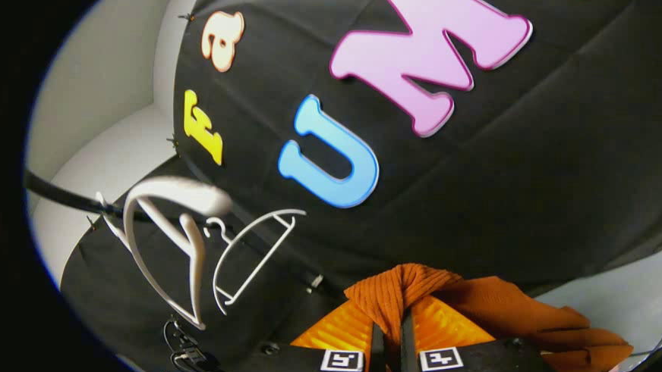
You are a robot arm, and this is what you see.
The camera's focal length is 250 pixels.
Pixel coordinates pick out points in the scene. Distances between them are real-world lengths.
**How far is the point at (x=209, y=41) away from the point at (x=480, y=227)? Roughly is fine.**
It's about 108 cm.

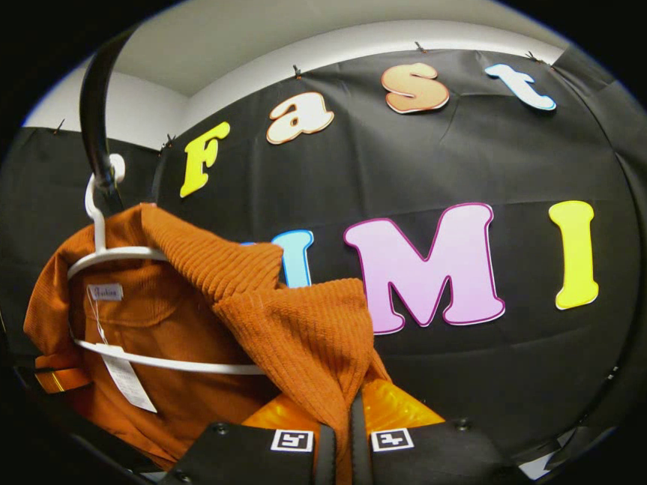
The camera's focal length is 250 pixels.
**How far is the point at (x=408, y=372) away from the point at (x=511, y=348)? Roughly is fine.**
It's about 26 cm.

